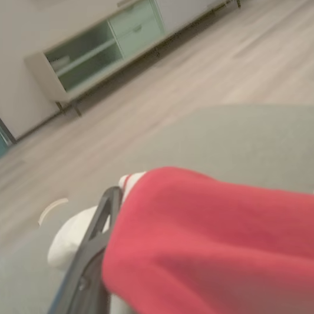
Give me the range from the camera to point (194, 164).
Answer:
1.2 ft.
Would you say point (148, 46) is behind point (302, 83), depth-wise, from the camera's view?
Answer:
Yes.
Using depth, how far is point (194, 164) from point (54, 107)?
Answer:
7.0 ft.
